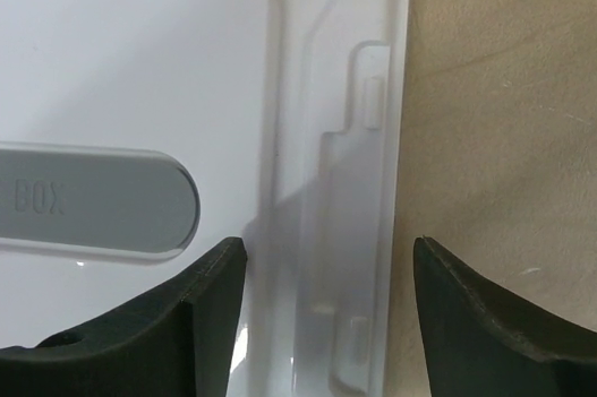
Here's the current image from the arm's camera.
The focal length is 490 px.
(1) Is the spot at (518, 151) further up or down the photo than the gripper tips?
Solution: up
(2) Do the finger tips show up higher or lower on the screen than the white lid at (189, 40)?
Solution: lower
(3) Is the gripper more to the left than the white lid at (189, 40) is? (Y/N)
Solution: N
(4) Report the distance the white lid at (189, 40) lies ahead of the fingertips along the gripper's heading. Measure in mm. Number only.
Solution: 57
